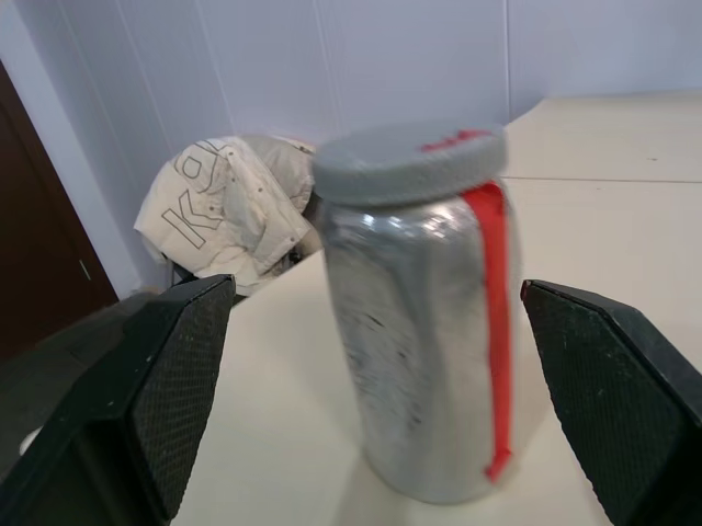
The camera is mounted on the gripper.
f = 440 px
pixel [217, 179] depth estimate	970 millimetres
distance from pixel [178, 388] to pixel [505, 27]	851 millimetres
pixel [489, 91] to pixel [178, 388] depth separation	729 millimetres
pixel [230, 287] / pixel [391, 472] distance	86 millimetres
